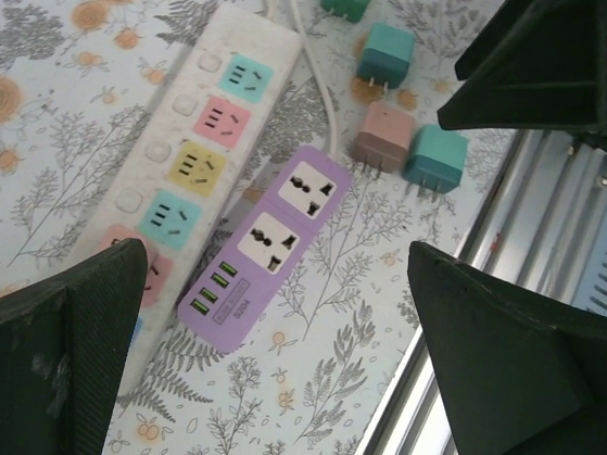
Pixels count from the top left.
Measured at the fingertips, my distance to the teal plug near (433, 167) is 23.2cm.
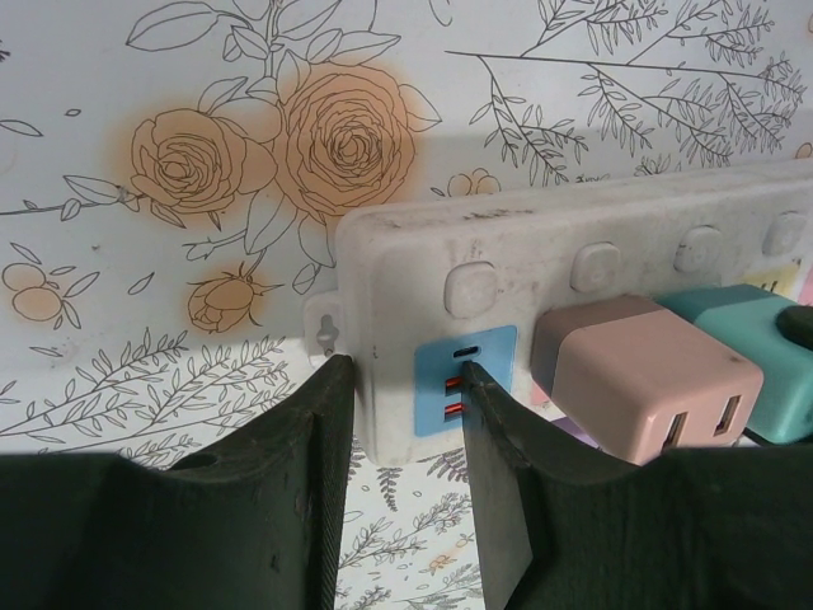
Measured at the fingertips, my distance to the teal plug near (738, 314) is 10.0cm.
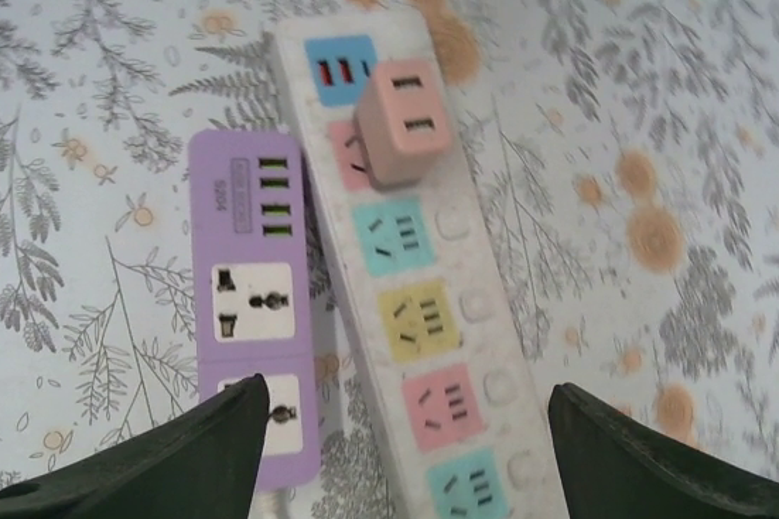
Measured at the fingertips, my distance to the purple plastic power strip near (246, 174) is 14.8cm.
